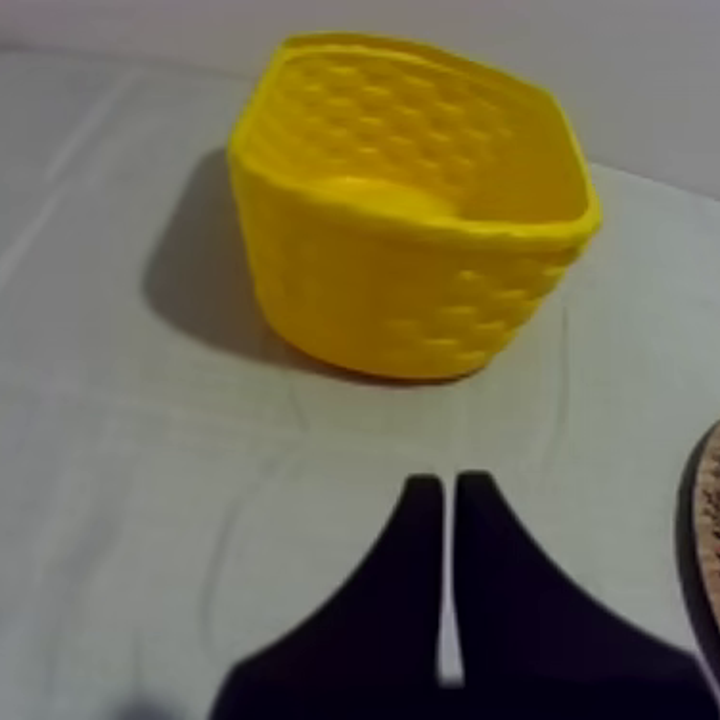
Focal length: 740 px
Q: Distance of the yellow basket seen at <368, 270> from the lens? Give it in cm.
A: 34.6 cm.
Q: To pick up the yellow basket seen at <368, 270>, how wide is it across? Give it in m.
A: 0.176 m.
